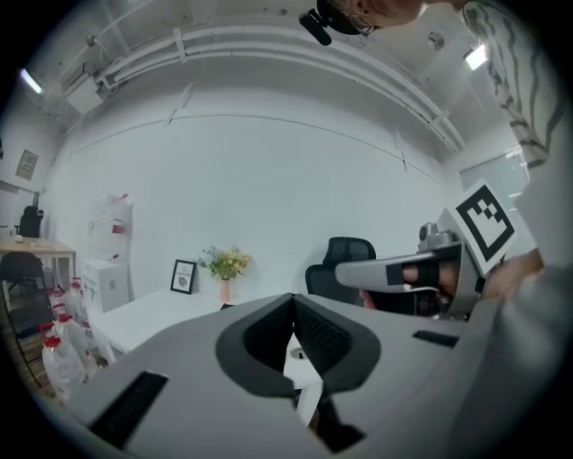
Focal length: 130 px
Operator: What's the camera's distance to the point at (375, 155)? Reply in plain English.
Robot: Maybe 1.138 m.
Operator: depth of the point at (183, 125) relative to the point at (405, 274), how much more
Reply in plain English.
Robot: Depth difference is 0.764 m.
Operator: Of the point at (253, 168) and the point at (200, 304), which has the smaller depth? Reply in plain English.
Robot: The point at (200, 304) sits closer.
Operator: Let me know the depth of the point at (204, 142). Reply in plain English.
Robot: 0.871 m.
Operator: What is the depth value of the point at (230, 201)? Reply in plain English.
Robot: It's about 0.856 m away.
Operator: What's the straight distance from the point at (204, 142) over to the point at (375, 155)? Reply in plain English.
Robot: Around 1.575 m, point to point.
